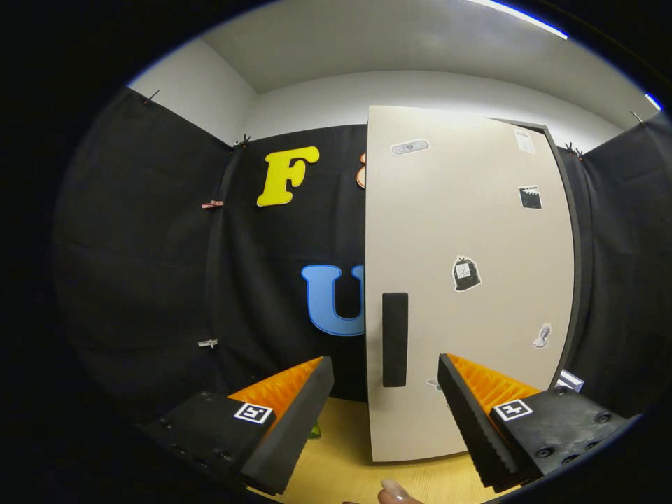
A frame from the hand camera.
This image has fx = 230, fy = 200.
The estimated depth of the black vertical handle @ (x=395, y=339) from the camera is 24 centimetres.
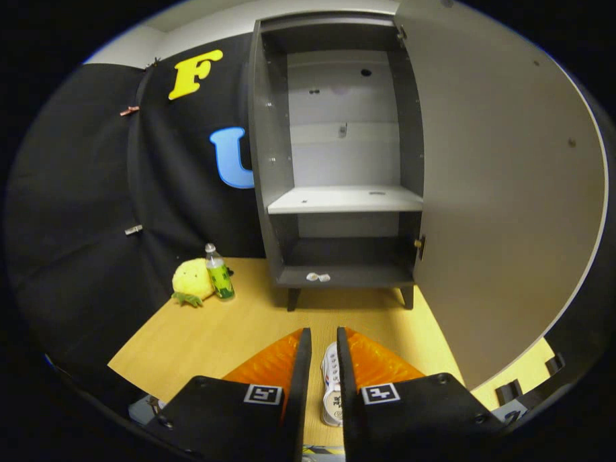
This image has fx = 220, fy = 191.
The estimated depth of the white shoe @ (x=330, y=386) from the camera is 26 centimetres.
